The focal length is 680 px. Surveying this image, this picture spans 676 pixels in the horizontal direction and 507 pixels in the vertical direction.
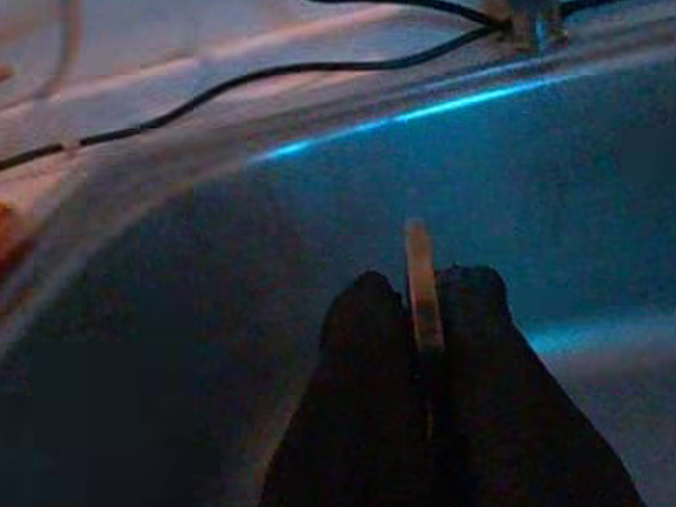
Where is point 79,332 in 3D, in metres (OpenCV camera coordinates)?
(-0.107, 0.033, 0.278)

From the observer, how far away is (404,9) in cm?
40.3

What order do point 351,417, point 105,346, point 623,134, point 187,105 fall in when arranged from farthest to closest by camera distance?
point 187,105, point 623,134, point 105,346, point 351,417

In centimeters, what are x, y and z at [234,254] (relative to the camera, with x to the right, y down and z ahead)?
(-5.5, 0.1, 35.5)

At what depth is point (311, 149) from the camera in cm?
35.6

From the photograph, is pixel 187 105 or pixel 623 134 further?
pixel 187 105

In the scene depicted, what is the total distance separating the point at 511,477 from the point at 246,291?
307mm

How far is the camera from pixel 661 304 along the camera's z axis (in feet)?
1.24

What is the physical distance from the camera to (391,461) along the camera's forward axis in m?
0.06

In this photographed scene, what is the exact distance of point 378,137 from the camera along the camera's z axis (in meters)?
0.35

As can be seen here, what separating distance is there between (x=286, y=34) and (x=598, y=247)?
229 mm

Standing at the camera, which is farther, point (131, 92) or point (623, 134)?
point (131, 92)

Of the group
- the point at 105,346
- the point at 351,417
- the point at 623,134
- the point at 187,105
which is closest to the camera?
the point at 351,417

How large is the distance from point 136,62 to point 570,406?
42.7 centimetres

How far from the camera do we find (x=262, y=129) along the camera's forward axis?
38.1 centimetres

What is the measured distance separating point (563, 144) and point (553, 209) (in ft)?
0.12

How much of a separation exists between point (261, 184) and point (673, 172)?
8.57 inches

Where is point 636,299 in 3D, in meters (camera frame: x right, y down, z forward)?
(0.171, 0.027, 0.377)

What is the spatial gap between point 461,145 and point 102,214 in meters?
0.19

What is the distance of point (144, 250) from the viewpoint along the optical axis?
1.065 ft

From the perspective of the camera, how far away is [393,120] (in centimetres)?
35.3

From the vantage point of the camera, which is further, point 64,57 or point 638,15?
point 64,57

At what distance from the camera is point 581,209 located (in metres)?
0.36
